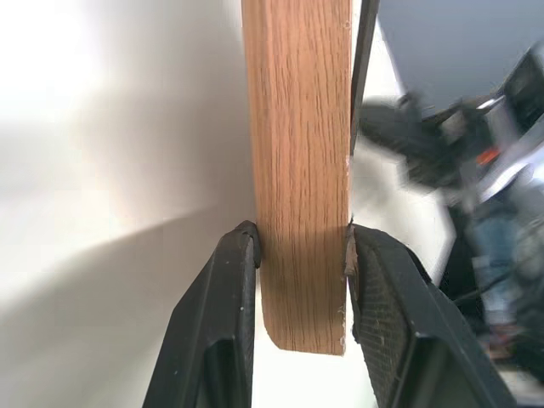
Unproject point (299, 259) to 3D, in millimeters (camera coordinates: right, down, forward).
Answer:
(8, 15, 93)

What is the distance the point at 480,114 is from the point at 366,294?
0.17m

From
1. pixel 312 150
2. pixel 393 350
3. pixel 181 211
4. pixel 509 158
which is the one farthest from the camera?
pixel 509 158

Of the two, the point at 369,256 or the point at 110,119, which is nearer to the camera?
the point at 369,256

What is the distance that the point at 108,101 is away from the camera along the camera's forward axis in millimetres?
115

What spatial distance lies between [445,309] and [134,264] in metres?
0.09

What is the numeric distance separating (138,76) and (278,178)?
0.08 meters

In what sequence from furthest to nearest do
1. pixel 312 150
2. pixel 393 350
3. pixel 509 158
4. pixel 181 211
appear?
1. pixel 509 158
2. pixel 181 211
3. pixel 312 150
4. pixel 393 350

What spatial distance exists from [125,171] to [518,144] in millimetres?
209

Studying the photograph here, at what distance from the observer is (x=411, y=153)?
0.20 meters

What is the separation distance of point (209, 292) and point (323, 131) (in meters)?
0.05

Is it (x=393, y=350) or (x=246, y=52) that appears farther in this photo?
(x=246, y=52)

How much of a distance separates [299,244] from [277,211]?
11 millimetres

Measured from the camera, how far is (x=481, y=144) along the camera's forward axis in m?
0.20

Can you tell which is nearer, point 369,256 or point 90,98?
point 369,256

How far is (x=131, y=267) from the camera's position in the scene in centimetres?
10.6

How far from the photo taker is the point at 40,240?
0.09 m

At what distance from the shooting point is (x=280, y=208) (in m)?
0.09

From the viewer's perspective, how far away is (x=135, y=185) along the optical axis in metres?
0.11

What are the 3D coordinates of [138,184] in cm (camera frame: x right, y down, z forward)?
(-4.5, -0.7, 11.5)

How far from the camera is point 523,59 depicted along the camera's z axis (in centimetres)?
17.3

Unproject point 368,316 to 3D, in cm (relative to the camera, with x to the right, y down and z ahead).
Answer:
(2.3, 2.6, 7.7)

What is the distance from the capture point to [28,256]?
8.5 cm
